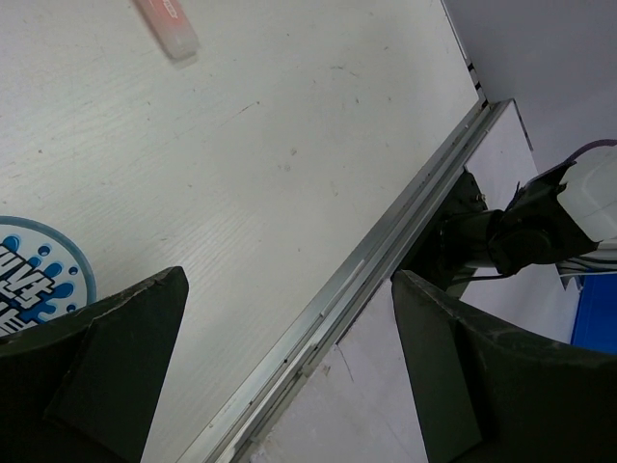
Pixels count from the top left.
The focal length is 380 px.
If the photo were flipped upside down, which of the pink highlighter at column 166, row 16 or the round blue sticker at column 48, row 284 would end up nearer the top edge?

the round blue sticker

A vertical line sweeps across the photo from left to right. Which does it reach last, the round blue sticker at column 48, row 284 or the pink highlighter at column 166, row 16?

the pink highlighter

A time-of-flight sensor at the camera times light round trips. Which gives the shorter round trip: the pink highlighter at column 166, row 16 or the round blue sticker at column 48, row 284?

the round blue sticker

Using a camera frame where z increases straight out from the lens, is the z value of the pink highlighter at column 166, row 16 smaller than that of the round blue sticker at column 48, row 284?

no

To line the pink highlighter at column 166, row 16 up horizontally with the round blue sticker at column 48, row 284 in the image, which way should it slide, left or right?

left

